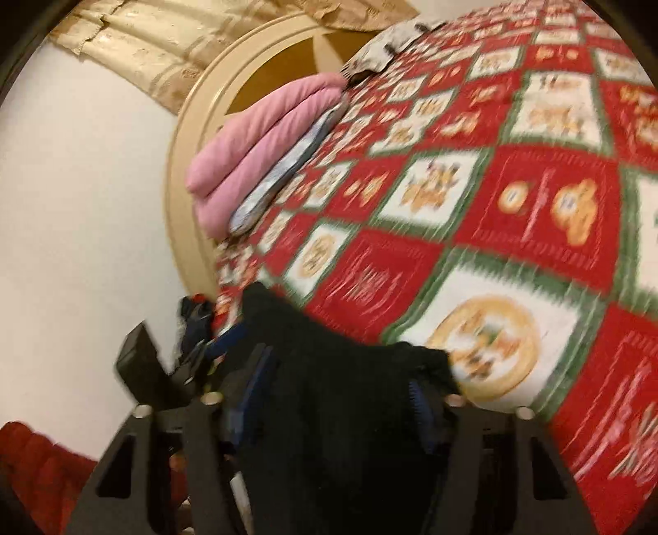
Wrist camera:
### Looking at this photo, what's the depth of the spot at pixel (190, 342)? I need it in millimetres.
724 millimetres

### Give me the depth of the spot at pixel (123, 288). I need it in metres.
0.799 metres

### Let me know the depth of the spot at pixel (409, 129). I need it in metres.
0.252 metres

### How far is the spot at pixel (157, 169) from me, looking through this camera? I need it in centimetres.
77.6 centimetres

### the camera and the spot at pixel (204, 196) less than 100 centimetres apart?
Yep

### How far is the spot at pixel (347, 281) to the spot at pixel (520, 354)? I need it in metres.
0.133 metres

